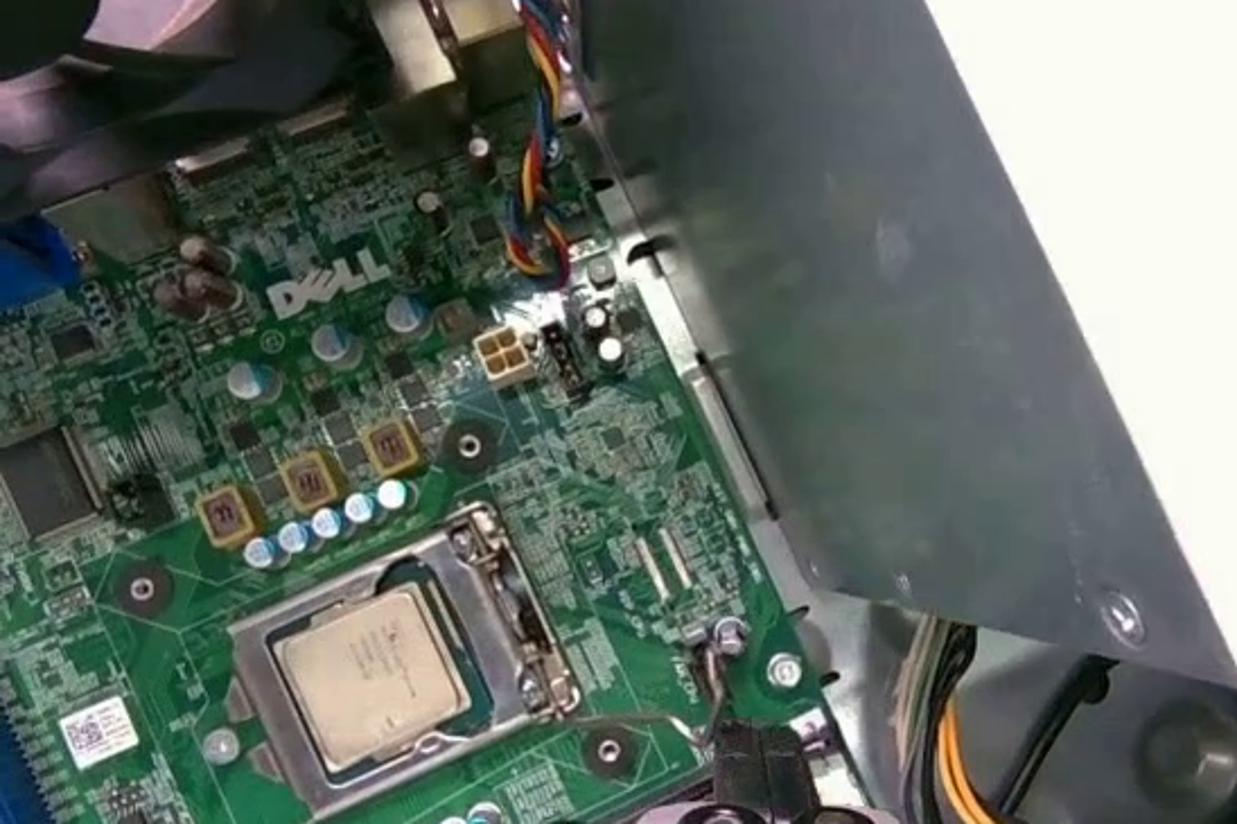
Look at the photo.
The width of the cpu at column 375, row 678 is 3 centimetres.
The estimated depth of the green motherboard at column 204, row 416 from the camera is 19 centimetres.
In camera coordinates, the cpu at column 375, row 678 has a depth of 19 centimetres.
